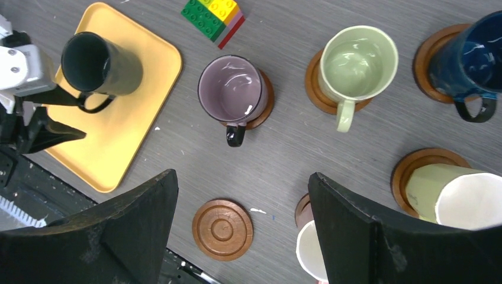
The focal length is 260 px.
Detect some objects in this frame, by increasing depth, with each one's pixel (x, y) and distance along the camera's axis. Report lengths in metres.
1. light green mug: [442, 194], 0.270 m
2. white mug: [308, 251], 0.311 m
3. dark blue mug: [470, 64], 0.353 m
4. brown wooden coaster: [424, 54], 0.364 m
5. brown wooden coaster: [403, 170], 0.378 m
6. light green mug: [359, 62], 0.378 m
7. green toy block: [194, 11], 0.381 m
8. brown wooden coaster: [318, 99], 0.396 m
9. brown wooden coaster: [305, 200], 0.409 m
10. brown wooden coaster: [266, 113], 0.415 m
11. purple mug: [232, 91], 0.421 m
12. dark green mug: [90, 63], 0.423 m
13. brown wooden coaster: [222, 229], 0.447 m
14. yellow tray: [115, 134], 0.484 m

